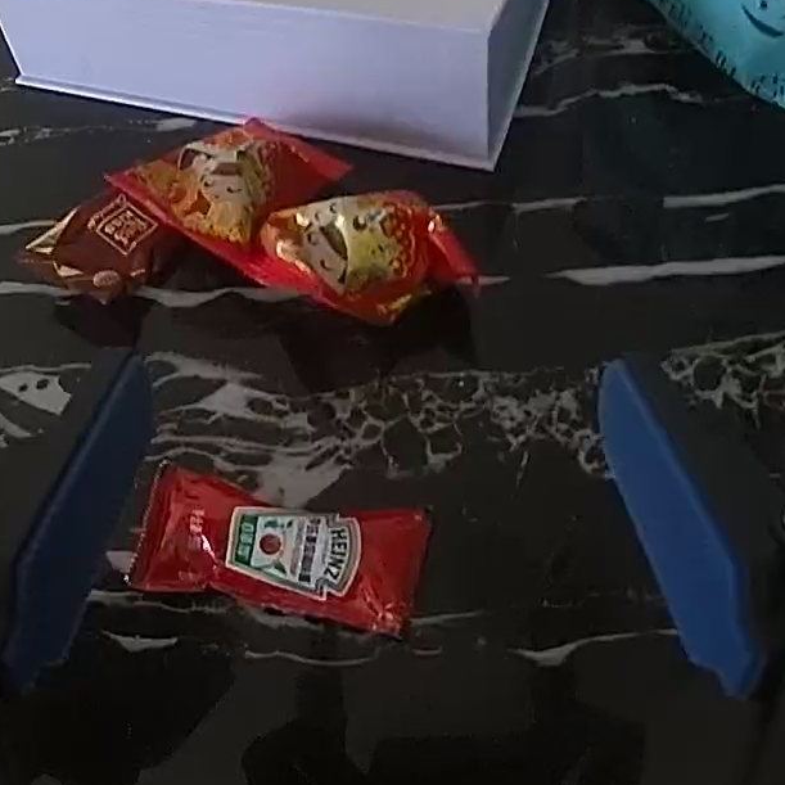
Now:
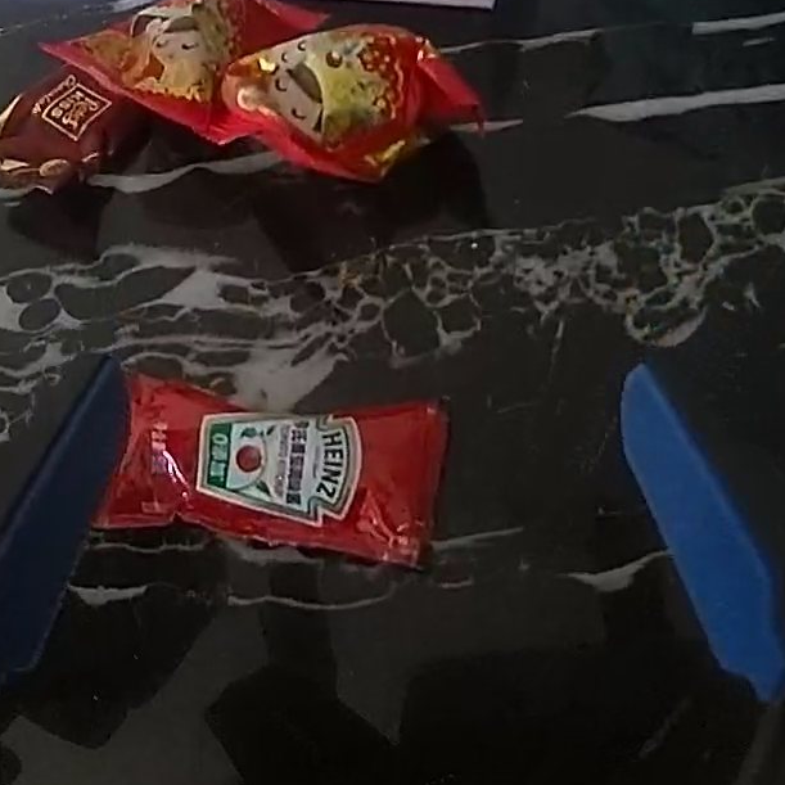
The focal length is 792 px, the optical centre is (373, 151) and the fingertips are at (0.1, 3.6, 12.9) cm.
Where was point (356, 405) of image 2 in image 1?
[358, 508]
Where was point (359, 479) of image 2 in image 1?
[357, 566]
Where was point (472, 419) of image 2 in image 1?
[449, 525]
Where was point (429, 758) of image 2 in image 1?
out of view
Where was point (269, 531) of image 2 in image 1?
[283, 601]
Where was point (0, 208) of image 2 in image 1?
[49, 303]
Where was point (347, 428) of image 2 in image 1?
[351, 526]
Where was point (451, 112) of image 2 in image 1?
[452, 274]
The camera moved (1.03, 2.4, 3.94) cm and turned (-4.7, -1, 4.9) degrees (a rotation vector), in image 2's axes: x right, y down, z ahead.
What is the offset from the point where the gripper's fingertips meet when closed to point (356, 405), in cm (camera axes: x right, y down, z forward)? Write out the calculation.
Match in image 1: (358, 508)
Lens distortion: noticeable, but triangulation still works here
Without the rotation = (358, 508) rotated by (4.7, 1, -4.9) degrees = (399, 432)
Parallax in x = 399 - 356 = 43 px
Pixels from centre = 399 - 373 = 26 px
Depth = (focal length * move right - pixels from centre * move ahead) / parallax = (792 * 1.03 - 26 * 3.94) / 43 = (815.76 - 102.44) / 43 = 713.32 / 43 = 16.6 cm
Right of the camera: about -0.4 cm
Down from the camera: about 5.5 cm
Offset = (right, down, depth) - fingertips = (-0.4, 5.5, 16.6) - (0.1, 3.6, 12.9) = (-0.5, 1.9, 3.7) cm
Between the fingers? no
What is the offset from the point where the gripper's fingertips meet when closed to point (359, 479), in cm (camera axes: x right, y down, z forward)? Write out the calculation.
Match in image 1: (357, 566)
Lens distortion: too large to triangulate
Estimated depth: about 14.4 cm
Right of the camera: about -0.3 cm
Down from the camera: about 6.4 cm
Offset = (right, down, depth) - fingertips = (-0.3, 6.4, 14.4) - (0.1, 3.6, 12.9) = (-0.4, 2.8, 1.5) cm
Between the fingers? no
